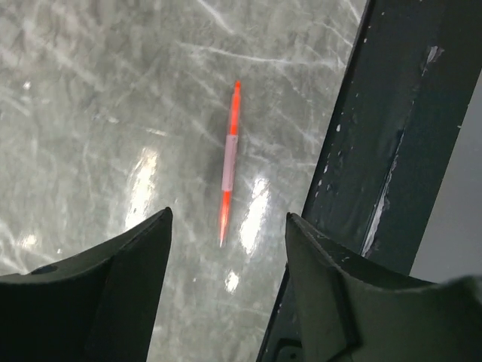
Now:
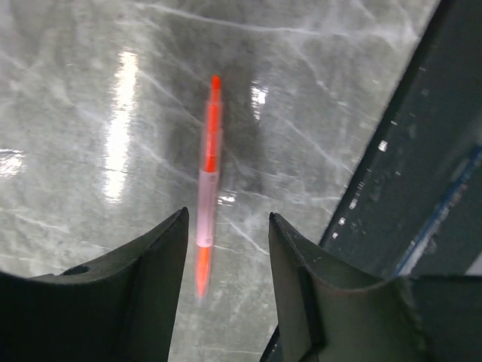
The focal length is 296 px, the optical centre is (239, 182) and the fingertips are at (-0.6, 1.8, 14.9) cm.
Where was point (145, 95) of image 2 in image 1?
[199, 92]
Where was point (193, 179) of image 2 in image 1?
[222, 145]
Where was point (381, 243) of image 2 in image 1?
[351, 203]
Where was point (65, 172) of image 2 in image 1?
[146, 136]
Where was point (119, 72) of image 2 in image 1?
[186, 79]
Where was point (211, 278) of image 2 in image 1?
[229, 226]
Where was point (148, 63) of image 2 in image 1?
[202, 75]
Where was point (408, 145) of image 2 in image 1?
[354, 128]
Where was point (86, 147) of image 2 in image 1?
[161, 121]
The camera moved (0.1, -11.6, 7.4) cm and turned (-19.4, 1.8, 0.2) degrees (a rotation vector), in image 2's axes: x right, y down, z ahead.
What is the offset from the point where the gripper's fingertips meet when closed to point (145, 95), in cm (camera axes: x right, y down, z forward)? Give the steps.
In image 1: (199, 92)
Lens distortion: small
With the camera's turn undone = (199, 92) rotated by (19.4, -1.8, -0.2) degrees = (180, -36)
Disparity in y = -36 − 95 = -131 px
Pixels from centre = -36 − 182 = -218 px
Depth = (focal length × move down − pixels from centre × move ahead) / disparity = (296 × (-11.6) − (-218) × 7.4) / (-131) = (-3433.6 − (-1613.2)) / (-131) = -1820.4 / (-131) = 13.9 cm
Right of the camera = (x − centre x) × depth / focal length = (145 − 239) × 13.9 / 296 = -4.4 cm
Down from the camera = (y − centre y) × depth / focal length = (95 − 182) × 13.9 / 296 = -4.1 cm
From the fingertips = (right, down, depth) − fingertips = (-4.4, -4.1, 13.9) − (-0.6, 1.8, 14.9) = (-3.8, -5.9, -1.0) cm
Between the fingers? no
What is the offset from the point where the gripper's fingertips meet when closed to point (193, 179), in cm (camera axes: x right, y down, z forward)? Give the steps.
In image 1: (222, 145)
Lens distortion: small
With the camera's turn undone = (222, 145) rotated by (19.4, -1.8, -0.2) degrees = (210, 34)
Disparity in y = 34 − 179 = -145 px
Pixels from centre = 34 − 182 = -148 px
Depth = (focal length × move down − pixels from centre × move ahead) / disparity = (296 × (-11.6) − (-148) × 7.4) / (-145) = (-3433.6 − (-1095.2)) / (-145) = -2338.4 / (-145) = 16.1 cm
Right of the camera = (x − centre x) × depth / focal length = (193 − 239) × 16.1 / 296 = -2.5 cm
Down from the camera = (y − centre y) × depth / focal length = (179 − 182) × 16.1 / 296 = -0.2 cm
From the fingertips = (right, down, depth) − fingertips = (-2.5, -0.2, 16.1) − (-0.6, 1.8, 14.9) = (-1.9, -2.0, 1.2) cm
Between the fingers? no
